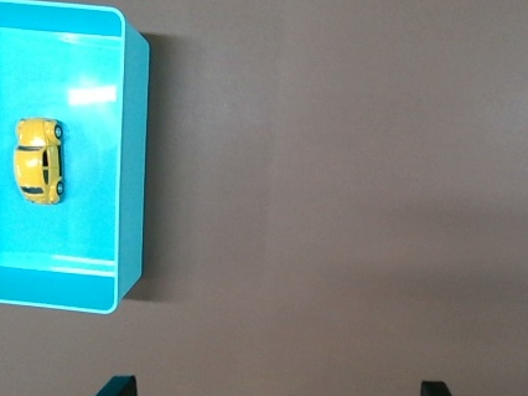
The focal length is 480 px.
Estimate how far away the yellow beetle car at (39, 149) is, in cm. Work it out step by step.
Real size ≈ 10.2 cm
Opposite edges: (39, 118), (39, 202)
Size in the image = 202 - 118 = 84 px
Depth = focal length * real size / size in the image = 480 * 10.2 / 84 = 58.3 cm
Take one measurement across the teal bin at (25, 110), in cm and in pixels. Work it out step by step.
Real size ≈ 32.5 cm
Opposite edges: (19, 303), (30, 0)
Size in the image = sqrt((30 - 19)^2 + (303 - 0)^2) = 303 px
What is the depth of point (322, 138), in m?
0.594
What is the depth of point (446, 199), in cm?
60.4
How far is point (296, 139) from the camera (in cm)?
59.4
